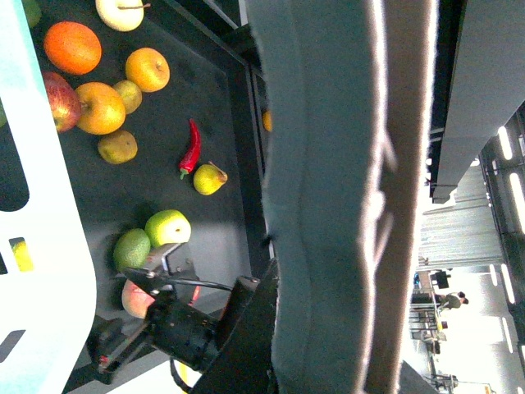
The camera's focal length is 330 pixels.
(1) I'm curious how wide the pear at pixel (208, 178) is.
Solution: 2.8 inches
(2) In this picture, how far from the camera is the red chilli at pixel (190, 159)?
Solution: 28.6 inches
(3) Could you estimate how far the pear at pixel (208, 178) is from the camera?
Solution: 29.3 inches
